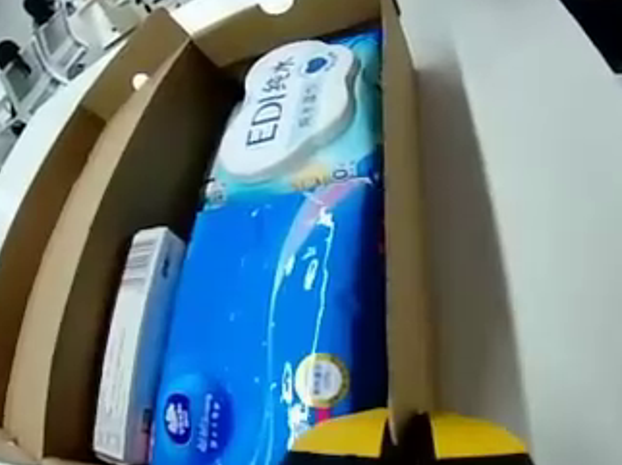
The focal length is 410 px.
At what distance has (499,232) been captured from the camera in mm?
192

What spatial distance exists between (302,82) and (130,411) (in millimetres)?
190

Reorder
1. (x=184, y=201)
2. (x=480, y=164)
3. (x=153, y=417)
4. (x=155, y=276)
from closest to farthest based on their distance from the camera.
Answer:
(x=153, y=417) < (x=155, y=276) < (x=480, y=164) < (x=184, y=201)

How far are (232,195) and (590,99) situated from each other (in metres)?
0.23

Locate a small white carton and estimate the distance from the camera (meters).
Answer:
(136, 346), 0.169 meters

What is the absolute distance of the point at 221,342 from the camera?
0.511 feet

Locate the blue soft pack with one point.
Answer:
(282, 288)

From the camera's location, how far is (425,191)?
0.23 meters

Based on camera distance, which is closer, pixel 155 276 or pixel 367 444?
pixel 367 444

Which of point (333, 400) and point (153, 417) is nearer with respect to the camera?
point (333, 400)

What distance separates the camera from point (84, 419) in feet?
0.51

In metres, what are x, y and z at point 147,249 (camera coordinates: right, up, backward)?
(-0.085, -0.008, -0.198)

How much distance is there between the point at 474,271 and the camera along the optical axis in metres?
0.19

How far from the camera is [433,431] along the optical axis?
0.09 metres

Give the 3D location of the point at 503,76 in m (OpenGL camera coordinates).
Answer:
(0.131, 0.112, -0.249)

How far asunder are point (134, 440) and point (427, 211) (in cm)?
18.9

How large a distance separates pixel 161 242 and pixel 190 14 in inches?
24.82

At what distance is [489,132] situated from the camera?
0.746 ft

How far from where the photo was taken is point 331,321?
0.14 m

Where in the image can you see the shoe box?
[60, 249]
